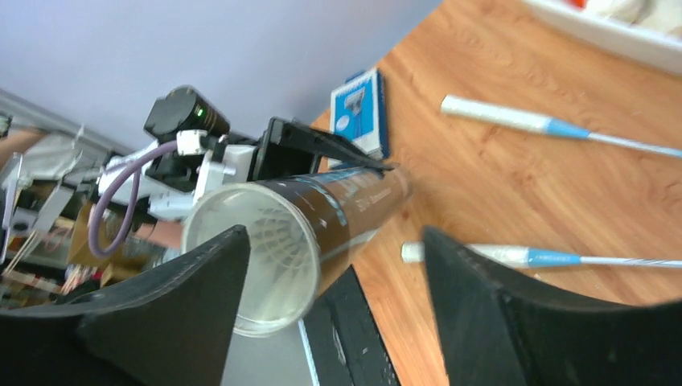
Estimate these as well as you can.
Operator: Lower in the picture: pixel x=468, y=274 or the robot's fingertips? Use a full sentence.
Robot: In the picture, pixel x=468, y=274 appears lower than the robot's fingertips.
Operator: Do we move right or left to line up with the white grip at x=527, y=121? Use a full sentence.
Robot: The white grip at x=527, y=121 is positioned to the gripper's right.
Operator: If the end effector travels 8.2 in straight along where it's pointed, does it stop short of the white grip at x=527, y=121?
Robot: yes
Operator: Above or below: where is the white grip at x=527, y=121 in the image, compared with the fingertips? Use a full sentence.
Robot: The white grip at x=527, y=121 appears above the fingertips in the image.
